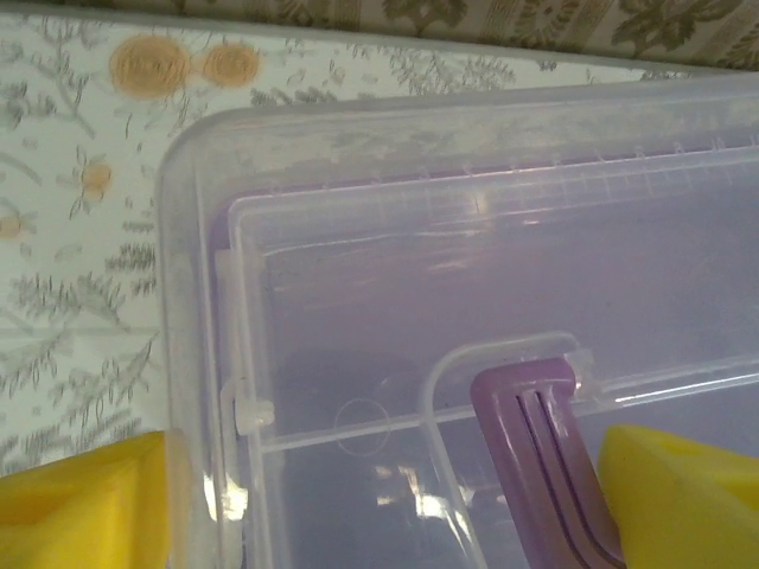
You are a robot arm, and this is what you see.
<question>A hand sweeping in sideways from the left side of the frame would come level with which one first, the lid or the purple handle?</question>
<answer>the lid</answer>
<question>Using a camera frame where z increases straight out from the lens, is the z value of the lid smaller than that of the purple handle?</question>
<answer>no</answer>
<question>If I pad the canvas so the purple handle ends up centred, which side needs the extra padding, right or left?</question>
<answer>right</answer>
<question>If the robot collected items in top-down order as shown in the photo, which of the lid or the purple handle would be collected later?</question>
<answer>the purple handle</answer>
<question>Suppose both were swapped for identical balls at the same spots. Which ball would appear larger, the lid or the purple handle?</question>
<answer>the purple handle</answer>
